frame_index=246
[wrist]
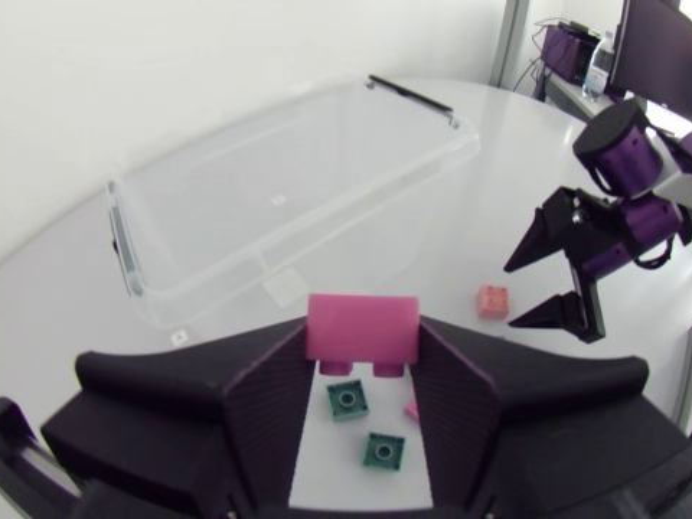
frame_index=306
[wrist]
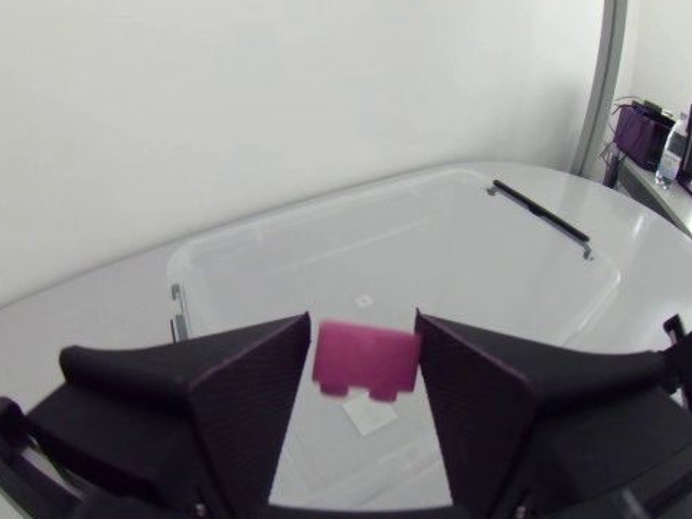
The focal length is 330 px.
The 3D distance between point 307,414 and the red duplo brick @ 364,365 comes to 23.3cm.
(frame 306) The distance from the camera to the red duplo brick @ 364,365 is 9.6cm.
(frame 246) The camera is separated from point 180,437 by 3.8cm.
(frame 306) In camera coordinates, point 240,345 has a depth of 6.6cm.
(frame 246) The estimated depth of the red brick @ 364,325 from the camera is 9.6cm.
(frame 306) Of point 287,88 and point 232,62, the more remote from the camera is point 287,88.
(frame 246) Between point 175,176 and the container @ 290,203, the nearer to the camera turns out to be point 175,176.
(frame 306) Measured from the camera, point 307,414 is 29.2cm away.
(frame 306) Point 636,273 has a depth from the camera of 41.7cm.
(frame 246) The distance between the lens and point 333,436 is 25.8cm.
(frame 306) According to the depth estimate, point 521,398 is 4.4cm from the camera.
